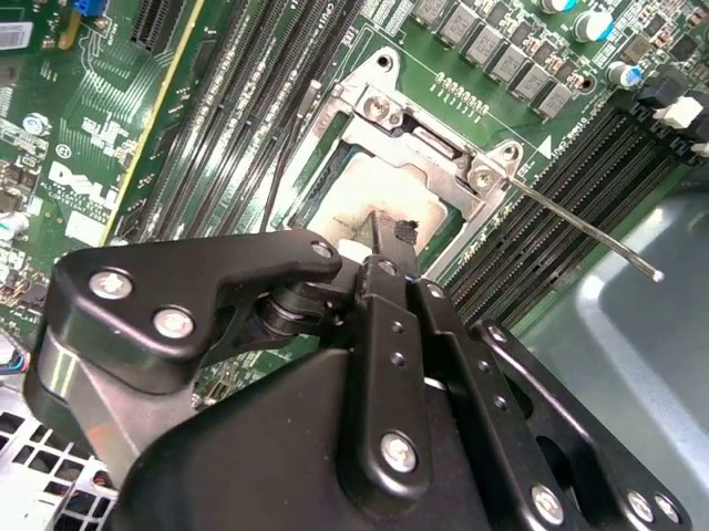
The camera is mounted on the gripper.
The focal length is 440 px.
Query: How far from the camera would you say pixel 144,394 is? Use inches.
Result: 2.6 in
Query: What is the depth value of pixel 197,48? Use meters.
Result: 0.122 m
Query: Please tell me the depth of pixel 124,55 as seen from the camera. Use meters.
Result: 0.143 m
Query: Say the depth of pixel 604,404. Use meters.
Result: 0.152 m
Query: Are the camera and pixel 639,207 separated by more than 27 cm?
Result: no
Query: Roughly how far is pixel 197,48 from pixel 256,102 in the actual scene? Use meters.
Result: 0.029 m
